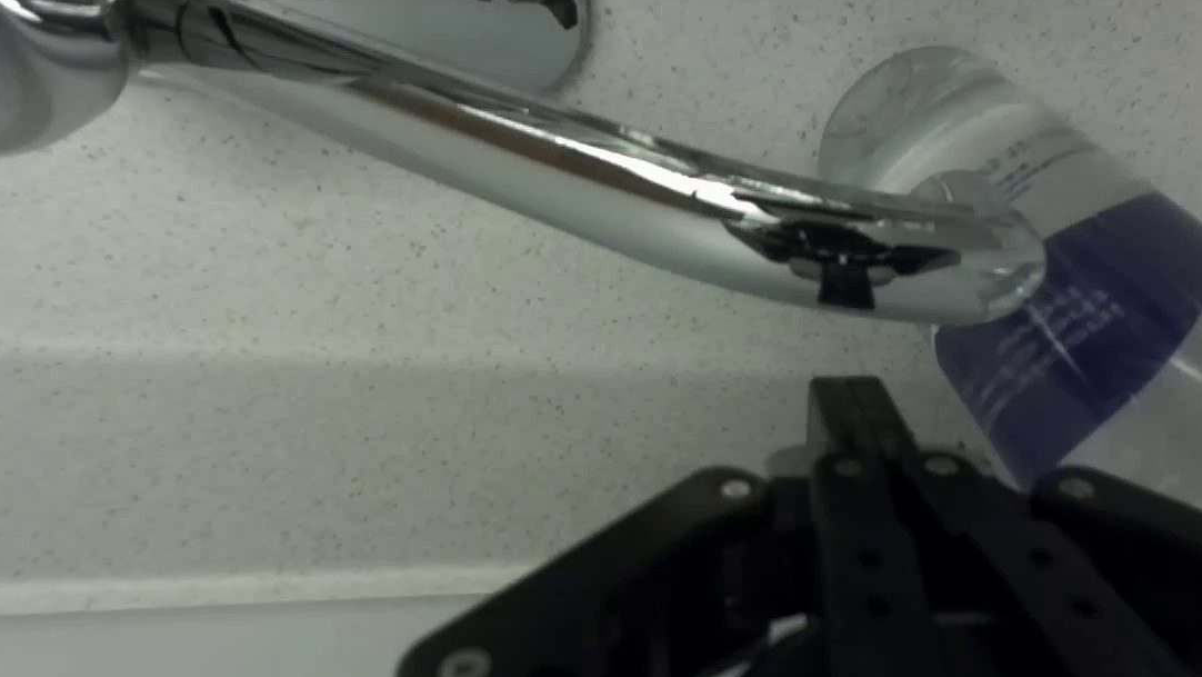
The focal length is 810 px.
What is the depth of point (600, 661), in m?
0.09
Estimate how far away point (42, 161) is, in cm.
24.8
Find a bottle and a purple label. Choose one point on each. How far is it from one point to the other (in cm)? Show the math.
Bottle: pixel (1164, 374), depth ≈ 18.5 cm
Purple label: pixel (1051, 366), depth ≈ 20.5 cm
Offset in the image plane ≈ 1.7 cm
Depth offset = 20.5 - 18.5 = 2.0 cm
Total distance = √(offset in the image plane² + depth offset²) = √(1.7² + 2.0²) = 2.6 cm
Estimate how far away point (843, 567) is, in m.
0.10
